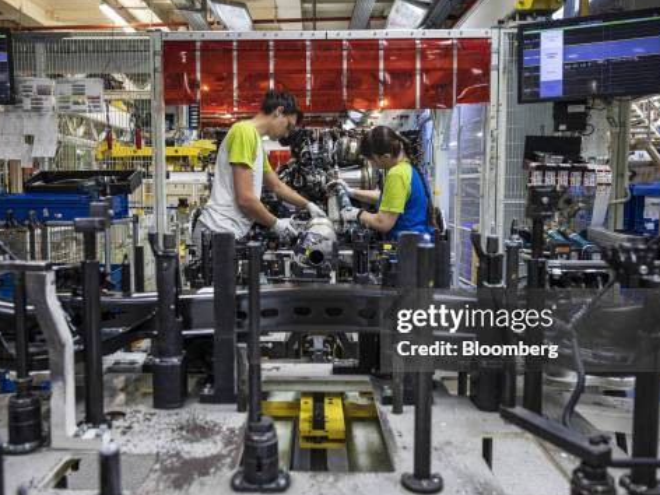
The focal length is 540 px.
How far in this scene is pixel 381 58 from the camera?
12.7ft

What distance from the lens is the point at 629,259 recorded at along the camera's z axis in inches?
43.7

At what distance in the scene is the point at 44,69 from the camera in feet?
12.2

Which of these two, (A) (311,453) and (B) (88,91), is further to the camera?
(B) (88,91)

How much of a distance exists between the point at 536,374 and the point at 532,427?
1.27 feet

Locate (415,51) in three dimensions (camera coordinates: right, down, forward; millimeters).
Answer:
(606, -1393, 3857)

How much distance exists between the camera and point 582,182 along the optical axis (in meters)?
3.33

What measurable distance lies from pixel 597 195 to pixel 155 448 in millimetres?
3119

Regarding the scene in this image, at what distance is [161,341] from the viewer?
4.82 feet

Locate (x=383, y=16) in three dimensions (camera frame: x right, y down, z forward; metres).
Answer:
(0.81, -3.49, 8.17)

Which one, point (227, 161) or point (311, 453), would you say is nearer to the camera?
point (311, 453)

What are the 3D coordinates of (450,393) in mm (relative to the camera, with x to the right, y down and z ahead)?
(365, 443, 1683)

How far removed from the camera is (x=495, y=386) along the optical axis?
4.97 feet

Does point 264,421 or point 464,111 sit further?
point 464,111

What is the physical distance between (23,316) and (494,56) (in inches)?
138

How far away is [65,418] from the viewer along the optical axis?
1.24 m

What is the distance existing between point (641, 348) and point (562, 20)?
2.87 metres

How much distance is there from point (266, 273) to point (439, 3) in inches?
172

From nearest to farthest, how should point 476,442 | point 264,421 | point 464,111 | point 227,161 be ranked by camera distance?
point 264,421 → point 476,442 → point 227,161 → point 464,111

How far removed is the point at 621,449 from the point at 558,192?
70cm

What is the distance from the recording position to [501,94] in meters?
3.82

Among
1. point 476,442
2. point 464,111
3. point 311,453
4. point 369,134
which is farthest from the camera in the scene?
point 464,111

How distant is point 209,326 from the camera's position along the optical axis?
1614 mm
